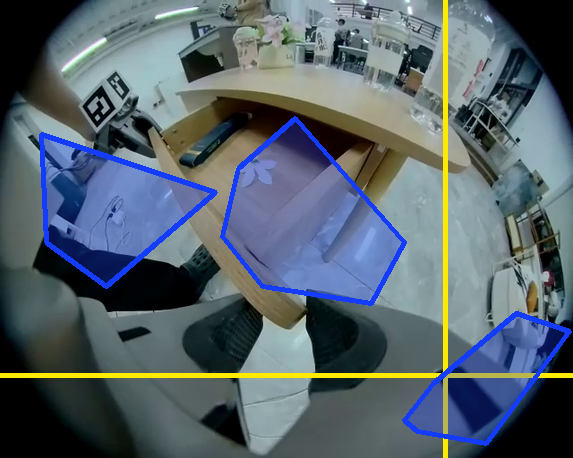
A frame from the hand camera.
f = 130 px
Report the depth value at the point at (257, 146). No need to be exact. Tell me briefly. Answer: Looks like 232 millimetres.
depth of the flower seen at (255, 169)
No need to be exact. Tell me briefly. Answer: Roughly 209 millimetres.
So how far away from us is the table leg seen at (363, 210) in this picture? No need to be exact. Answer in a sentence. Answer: The camera is 242 millimetres from the table leg seen at (363, 210).
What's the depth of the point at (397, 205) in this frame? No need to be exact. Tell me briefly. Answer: Roughly 588 millimetres from the viewpoint.
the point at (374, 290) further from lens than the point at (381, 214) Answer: no
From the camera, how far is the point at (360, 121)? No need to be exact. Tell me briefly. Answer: Around 91 millimetres.
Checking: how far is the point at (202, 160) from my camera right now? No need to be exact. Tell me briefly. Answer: 220 millimetres, roughly.
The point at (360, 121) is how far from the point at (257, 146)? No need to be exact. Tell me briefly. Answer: Looks like 194 millimetres.
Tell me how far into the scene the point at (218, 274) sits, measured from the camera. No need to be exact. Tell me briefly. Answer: Maybe 463 millimetres.
